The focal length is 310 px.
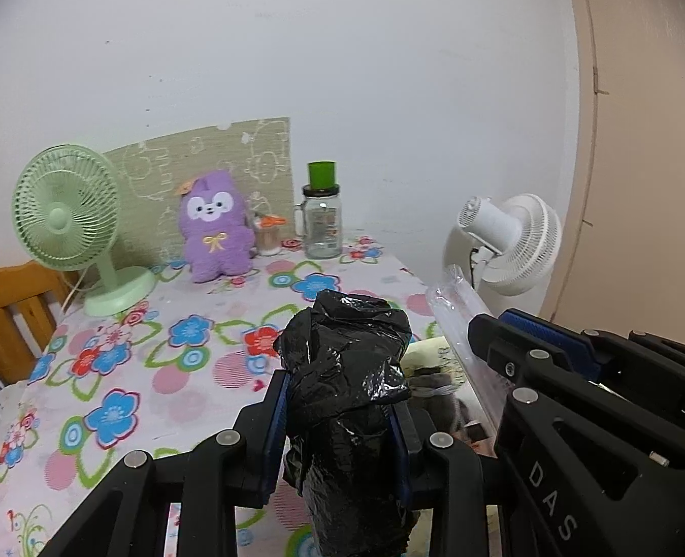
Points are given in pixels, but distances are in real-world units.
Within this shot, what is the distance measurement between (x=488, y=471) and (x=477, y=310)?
0.294 feet

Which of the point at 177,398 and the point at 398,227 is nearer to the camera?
the point at 177,398

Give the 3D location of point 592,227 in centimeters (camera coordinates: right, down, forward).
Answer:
(92.9, -20.5, 87.8)

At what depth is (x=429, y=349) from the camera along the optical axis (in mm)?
252

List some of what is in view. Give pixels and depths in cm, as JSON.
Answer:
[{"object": "crumpled black plastic bag", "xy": [348, 401], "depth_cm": 8.8}]

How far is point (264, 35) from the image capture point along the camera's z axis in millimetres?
495

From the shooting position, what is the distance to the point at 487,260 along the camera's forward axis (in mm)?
765

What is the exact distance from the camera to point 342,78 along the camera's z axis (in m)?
0.596

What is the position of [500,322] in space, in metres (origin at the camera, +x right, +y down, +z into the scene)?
(0.064, 0.017, 0.115)

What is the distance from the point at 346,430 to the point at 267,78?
675 mm

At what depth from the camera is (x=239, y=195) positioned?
23.42 inches

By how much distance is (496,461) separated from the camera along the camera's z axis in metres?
0.066

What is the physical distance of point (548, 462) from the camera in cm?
4.6

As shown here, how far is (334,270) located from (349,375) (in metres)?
0.487

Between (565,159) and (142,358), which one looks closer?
(142,358)

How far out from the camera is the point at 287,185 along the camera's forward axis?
0.673m

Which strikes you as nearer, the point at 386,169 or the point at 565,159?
the point at 386,169

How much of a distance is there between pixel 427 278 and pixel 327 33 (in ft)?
2.399
